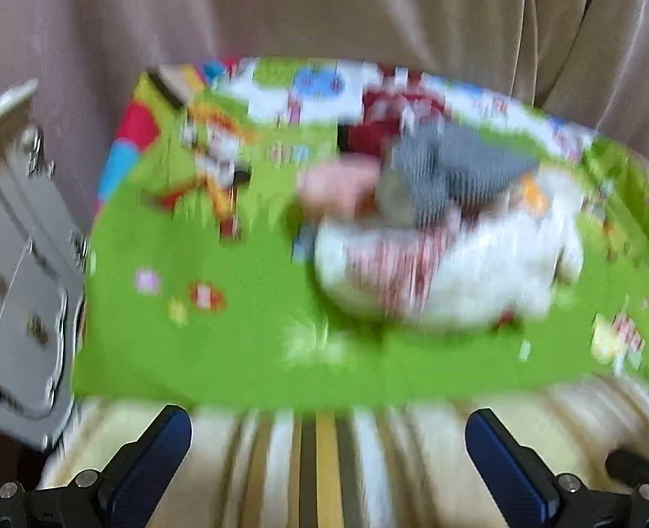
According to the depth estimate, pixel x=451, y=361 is 239 mm from the camera.
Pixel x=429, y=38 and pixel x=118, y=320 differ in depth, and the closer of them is pixel x=118, y=320.
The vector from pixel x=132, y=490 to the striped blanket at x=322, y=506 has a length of 140 mm.
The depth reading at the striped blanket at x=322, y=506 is 158 mm.
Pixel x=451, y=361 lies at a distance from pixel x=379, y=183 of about 146 mm.
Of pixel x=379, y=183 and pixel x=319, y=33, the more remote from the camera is pixel x=319, y=33.
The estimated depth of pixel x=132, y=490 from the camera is 60 mm.
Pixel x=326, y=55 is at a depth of 583 mm.
